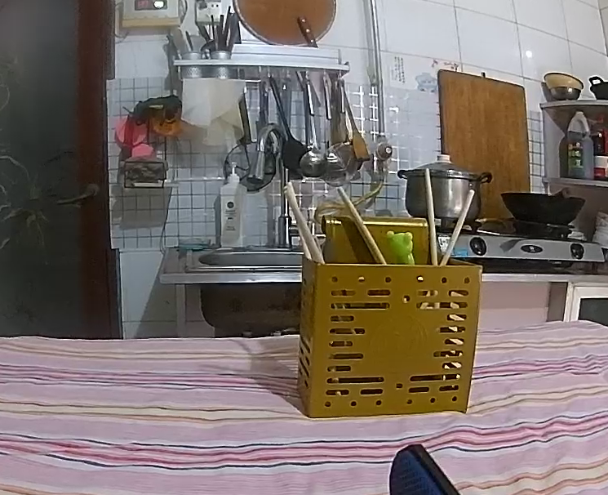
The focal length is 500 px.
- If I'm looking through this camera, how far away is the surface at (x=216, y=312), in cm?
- about 128.5 cm
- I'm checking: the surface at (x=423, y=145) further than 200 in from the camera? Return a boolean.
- false
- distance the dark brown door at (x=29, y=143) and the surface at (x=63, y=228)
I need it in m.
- about 0.336 m
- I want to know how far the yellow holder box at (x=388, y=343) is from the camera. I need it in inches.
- about 16.4 in
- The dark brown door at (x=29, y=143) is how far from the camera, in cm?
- about 156.7 cm
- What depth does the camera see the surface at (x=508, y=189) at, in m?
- about 1.954 m
